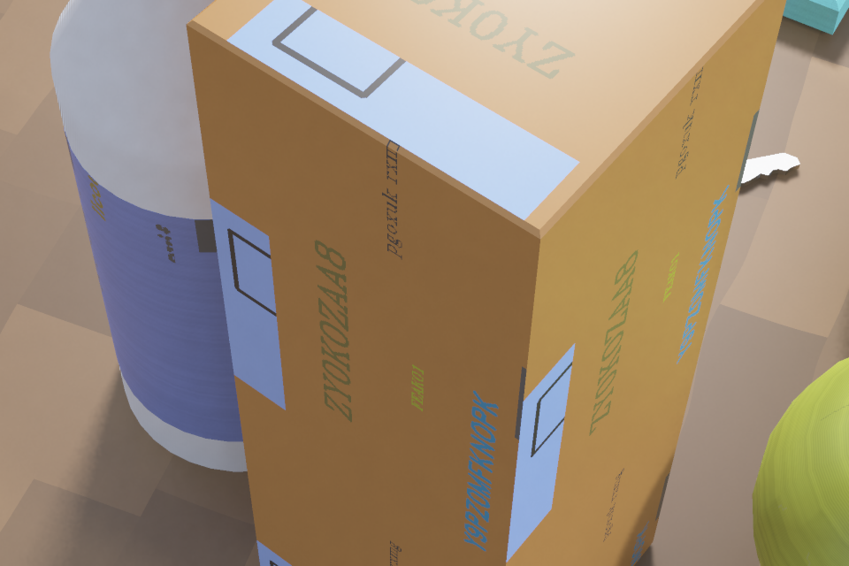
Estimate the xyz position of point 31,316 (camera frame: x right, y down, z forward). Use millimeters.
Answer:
(-107, 9, 481)

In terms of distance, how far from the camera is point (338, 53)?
271mm

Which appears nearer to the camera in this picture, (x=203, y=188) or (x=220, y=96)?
(x=220, y=96)

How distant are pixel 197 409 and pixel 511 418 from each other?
15.5 centimetres

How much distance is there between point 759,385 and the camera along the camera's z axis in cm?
47.0

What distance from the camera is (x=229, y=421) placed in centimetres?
43.3

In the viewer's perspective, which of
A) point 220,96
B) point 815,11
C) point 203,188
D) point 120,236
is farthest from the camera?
point 815,11

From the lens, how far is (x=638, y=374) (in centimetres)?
33.9

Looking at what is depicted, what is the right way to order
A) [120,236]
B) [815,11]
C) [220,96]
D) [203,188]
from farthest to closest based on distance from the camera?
[815,11] → [120,236] → [203,188] → [220,96]

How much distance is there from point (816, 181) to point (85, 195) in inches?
8.87

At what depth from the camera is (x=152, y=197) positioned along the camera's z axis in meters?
0.37

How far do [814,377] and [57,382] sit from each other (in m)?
0.20

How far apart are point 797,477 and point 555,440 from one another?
93 millimetres

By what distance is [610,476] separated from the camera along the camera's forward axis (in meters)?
0.36

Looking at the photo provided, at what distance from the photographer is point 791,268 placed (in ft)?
1.62

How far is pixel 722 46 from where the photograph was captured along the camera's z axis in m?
0.27

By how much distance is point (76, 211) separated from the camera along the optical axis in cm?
50.2

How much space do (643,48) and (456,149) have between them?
36 mm

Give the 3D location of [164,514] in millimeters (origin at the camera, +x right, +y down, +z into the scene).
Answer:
(-66, 58, 446)

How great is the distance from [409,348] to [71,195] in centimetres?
23.2

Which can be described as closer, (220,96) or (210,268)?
(220,96)

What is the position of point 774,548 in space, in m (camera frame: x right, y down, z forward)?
(0.078, 0.059, 0.392)
